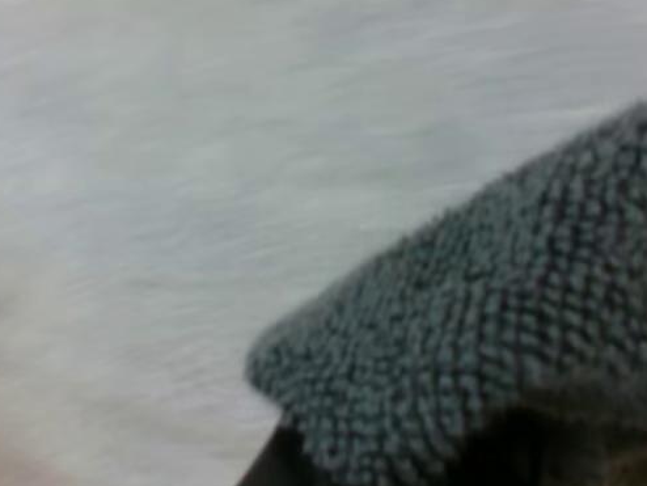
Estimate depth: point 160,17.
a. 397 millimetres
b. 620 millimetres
a.
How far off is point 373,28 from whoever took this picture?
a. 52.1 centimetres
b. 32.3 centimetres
b.
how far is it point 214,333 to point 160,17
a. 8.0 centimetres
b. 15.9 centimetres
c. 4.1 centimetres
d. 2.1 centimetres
b.
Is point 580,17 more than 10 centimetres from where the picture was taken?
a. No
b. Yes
b.
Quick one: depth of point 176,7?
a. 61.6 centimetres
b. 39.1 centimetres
b.
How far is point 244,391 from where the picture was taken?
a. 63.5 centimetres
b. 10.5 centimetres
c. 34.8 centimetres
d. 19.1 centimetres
c.
